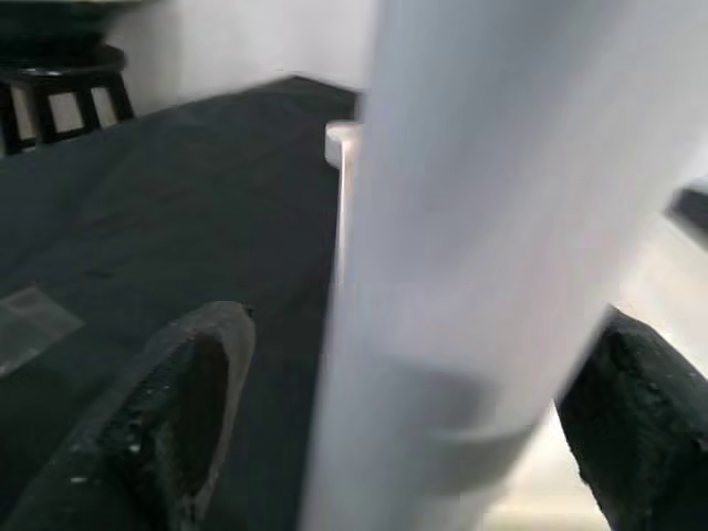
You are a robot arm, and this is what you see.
Tell which is farther away: point 245,310 or point 531,344. Answer: point 245,310
